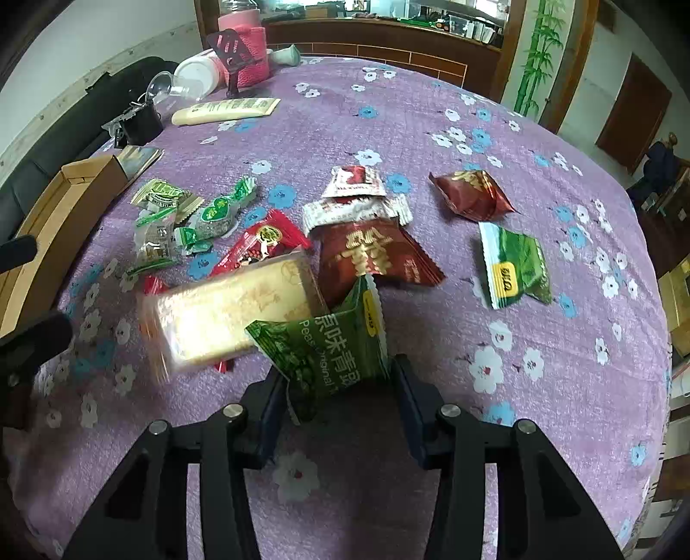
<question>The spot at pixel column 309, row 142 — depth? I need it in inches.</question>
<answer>Approximately 8.3 in</answer>
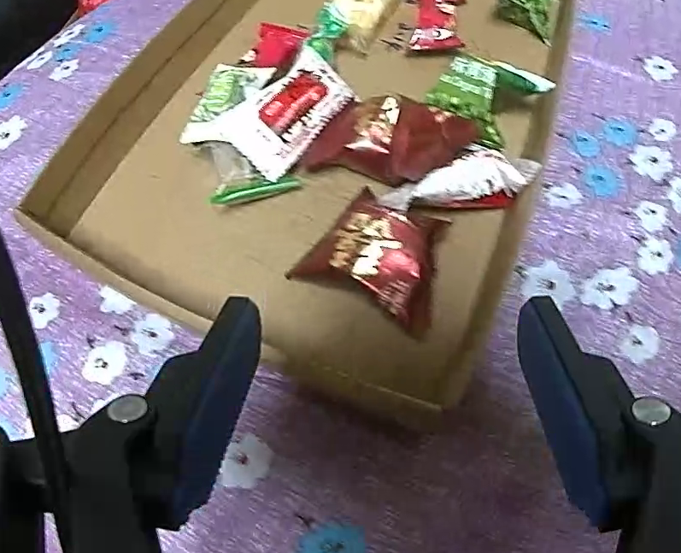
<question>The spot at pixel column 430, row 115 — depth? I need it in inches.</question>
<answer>Approximately 8.3 in</answer>
